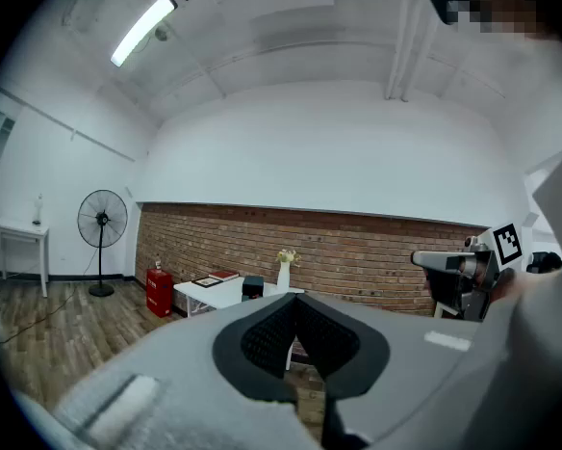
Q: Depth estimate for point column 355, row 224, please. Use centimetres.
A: Close to 113.8 cm.
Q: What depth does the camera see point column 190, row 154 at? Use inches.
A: Somewhere near 65.5 in.
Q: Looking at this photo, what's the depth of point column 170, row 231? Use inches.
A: Depth: 69.7 in.
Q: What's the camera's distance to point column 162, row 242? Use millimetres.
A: I'd estimate 1809 mm.
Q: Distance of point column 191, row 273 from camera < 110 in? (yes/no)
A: yes
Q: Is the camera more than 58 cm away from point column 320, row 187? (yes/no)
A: yes
